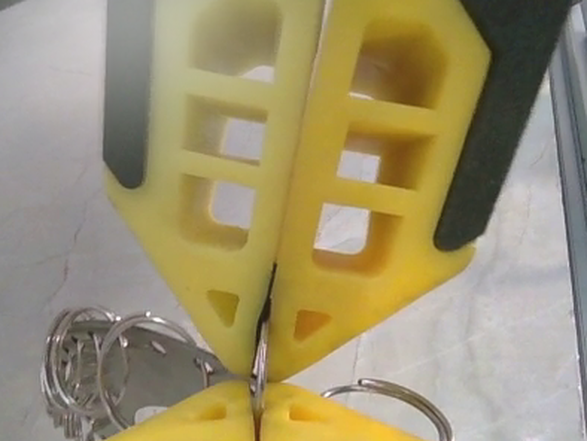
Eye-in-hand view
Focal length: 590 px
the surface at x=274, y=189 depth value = 3 inches.
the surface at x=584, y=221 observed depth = 12 inches.
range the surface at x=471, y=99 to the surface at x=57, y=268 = 10 inches.
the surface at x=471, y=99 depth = 3 inches.
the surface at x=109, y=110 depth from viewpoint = 3 inches.
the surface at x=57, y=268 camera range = 11 inches.
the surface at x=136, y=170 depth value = 3 inches.
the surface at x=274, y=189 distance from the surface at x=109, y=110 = 1 inch.
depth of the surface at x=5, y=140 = 13 inches.
